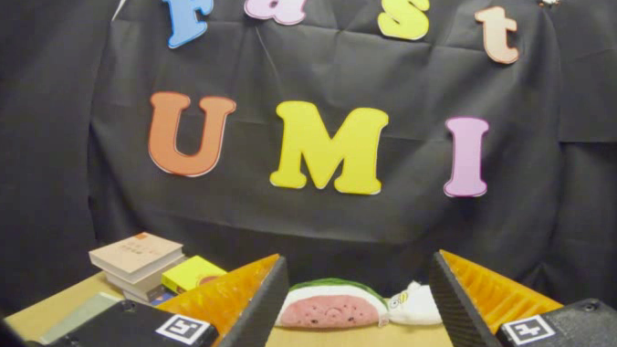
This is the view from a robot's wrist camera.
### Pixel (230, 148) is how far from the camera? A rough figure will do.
95 centimeters

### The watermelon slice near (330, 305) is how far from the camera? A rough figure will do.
62 centimeters

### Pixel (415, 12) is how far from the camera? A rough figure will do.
89 centimeters

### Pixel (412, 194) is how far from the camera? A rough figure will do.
90 centimeters

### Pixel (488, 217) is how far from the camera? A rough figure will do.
88 centimeters

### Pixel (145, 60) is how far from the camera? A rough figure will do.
96 centimeters

